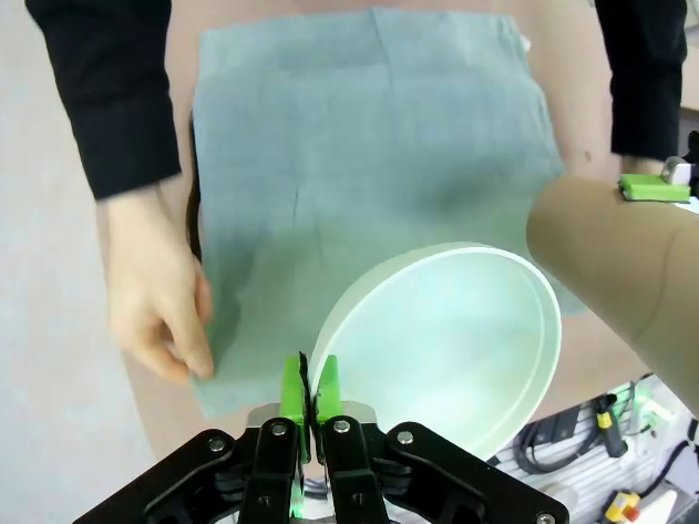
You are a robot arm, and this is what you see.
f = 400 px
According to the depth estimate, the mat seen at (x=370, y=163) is 41.1cm from the camera.
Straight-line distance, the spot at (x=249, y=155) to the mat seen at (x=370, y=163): 12.4cm.
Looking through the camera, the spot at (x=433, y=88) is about 40.5cm away.
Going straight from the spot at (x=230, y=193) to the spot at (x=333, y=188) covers 10.5cm.
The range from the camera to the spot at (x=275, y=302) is 41.4cm.
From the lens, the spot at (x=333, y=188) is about 40.9cm away.
